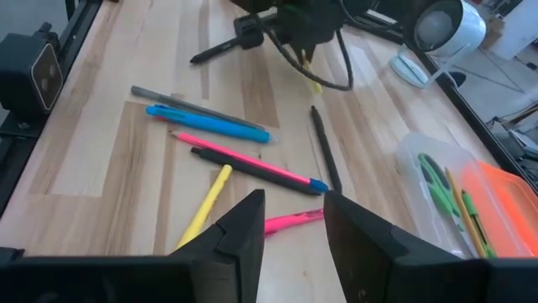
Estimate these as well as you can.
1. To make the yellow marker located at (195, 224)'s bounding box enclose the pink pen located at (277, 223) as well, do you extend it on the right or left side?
right
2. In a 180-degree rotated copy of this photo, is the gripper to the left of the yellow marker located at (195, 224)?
yes
